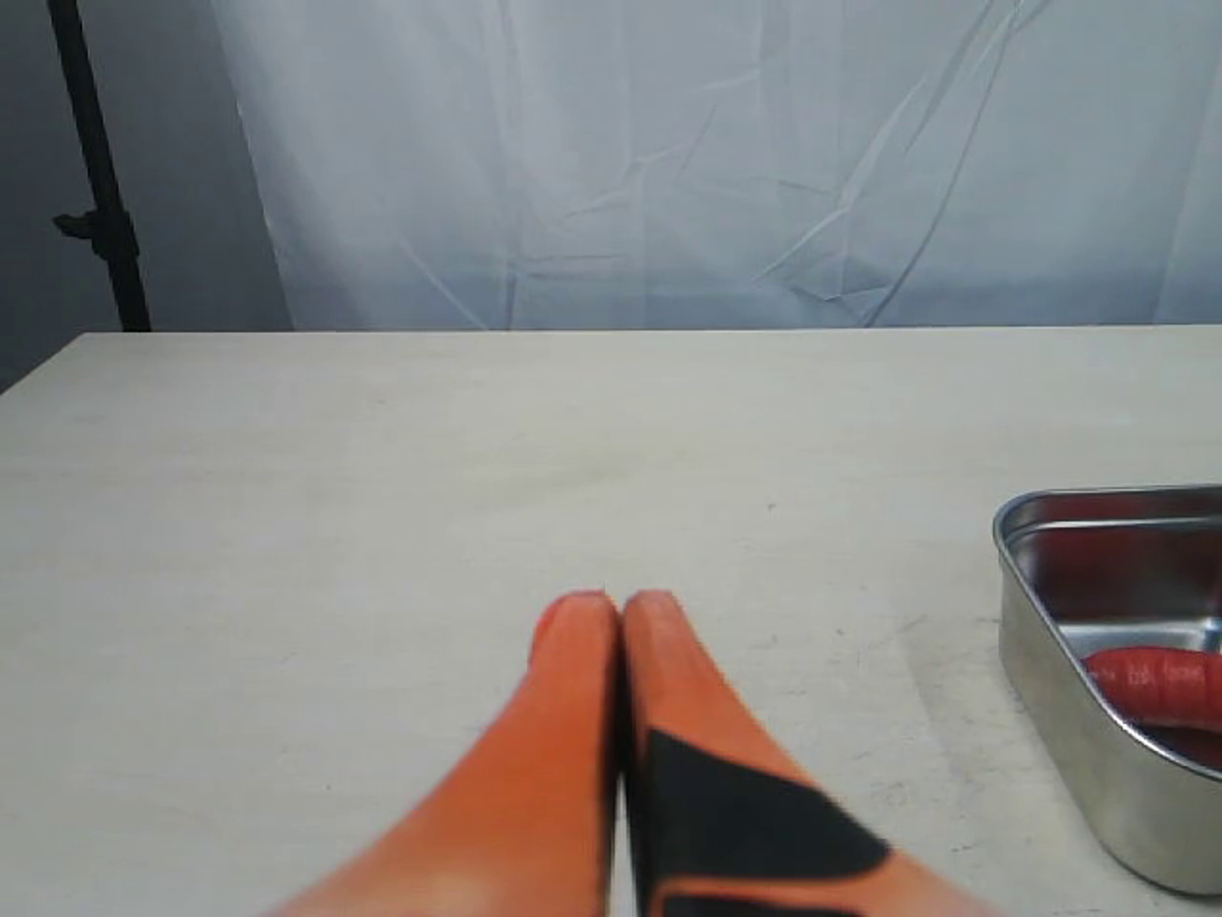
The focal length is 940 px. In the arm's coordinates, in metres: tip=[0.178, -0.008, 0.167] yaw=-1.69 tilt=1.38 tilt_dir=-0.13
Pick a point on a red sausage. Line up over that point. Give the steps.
Red sausage: pixel (1159, 686)
Where the gripper would land: below the picture
Error right in the picture ≈ 0.203 m
Error up in the picture ≈ 0.159 m
Picture right, in the arm's axes = (cos(yaw), sin(yaw)) = (cos(-1.69), sin(-1.69)) = (-0.119, -0.993)
Picture up, in the arm's axes = (-sin(yaw), cos(yaw)) = (0.993, -0.119)
Move = error right · picture right + error up · picture up = 0.203 · (-0.119, -0.993) + 0.159 · (0.993, -0.119) = (0.134, -0.221) m
Target = tip + move = (0.178, -0.008) + (0.134, -0.221) = (0.312, -0.229) m
Length of the move = √(0.134² + (-0.221)²) = 0.258 m
Lined up already (within 0.02 m)? 0.258 ≥ 0.02, so no
